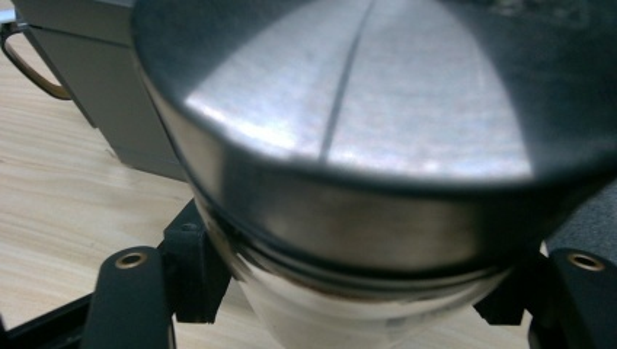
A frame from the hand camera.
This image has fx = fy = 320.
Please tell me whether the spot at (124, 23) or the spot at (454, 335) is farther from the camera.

The spot at (454, 335)

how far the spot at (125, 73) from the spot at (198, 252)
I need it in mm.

Approximately 119 millimeters

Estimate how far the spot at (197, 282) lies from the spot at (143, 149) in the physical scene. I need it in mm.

Approximately 157 millimeters

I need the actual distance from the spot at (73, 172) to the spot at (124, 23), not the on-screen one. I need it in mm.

Approximately 150 millimeters

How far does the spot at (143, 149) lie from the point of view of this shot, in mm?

Approximately 202 millimeters

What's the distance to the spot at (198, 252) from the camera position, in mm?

Approximately 73 millimeters

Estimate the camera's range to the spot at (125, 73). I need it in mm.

Approximately 150 millimeters

